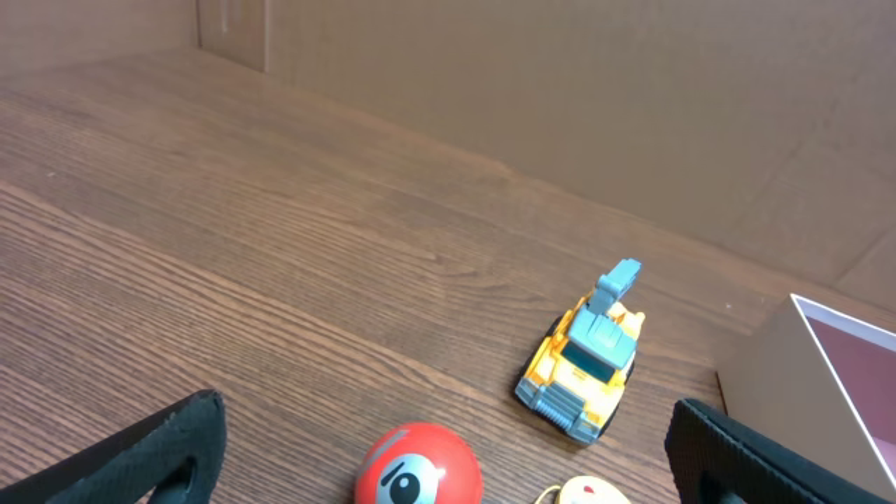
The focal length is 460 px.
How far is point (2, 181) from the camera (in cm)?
33.6
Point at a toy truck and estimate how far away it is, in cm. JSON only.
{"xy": [570, 387], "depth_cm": 27.0}
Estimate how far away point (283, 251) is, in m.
0.359
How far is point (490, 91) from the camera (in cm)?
56.5
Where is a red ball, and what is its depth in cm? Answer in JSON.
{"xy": [422, 466], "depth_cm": 19.2}
